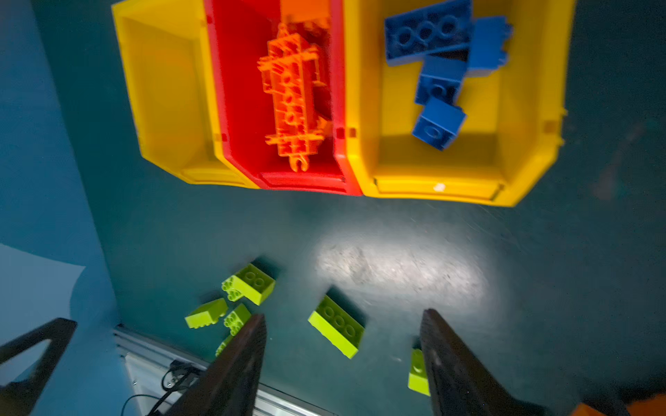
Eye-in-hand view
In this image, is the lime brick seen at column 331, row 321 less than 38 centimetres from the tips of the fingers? yes
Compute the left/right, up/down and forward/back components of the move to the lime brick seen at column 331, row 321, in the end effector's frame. 0.1 centimetres to the left, 16.8 centimetres down, 12.3 centimetres forward
